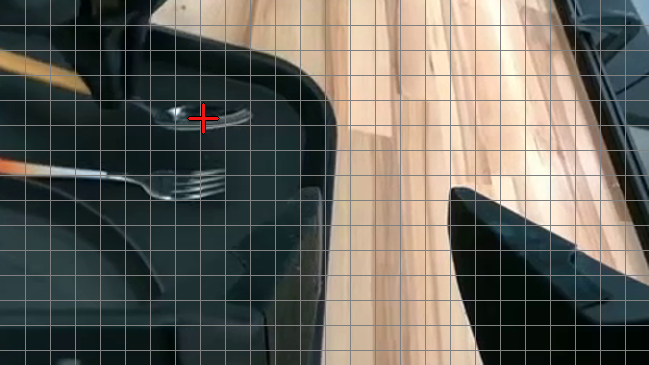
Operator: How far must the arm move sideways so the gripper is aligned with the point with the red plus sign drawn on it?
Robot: Left 12.1 centimeters.
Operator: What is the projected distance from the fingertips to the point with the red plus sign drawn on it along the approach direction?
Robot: 26.9 centimeters.
